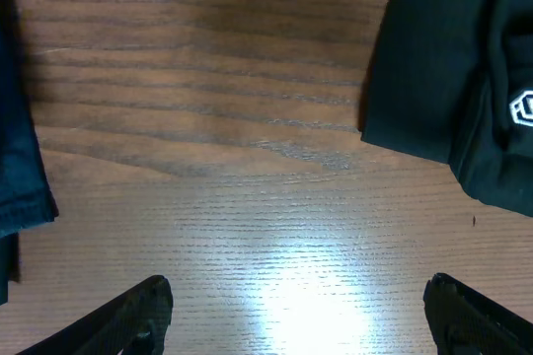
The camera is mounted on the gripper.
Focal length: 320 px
- In the gripper's own frame, what is the left/right and up/down move toward the white logo located at (532, 106), in mm? A rough figure will do.
= right by 110; up by 37
- alignment move for the black garment located at (473, 52), in mm? A rough figure will do.
= right by 95; up by 57
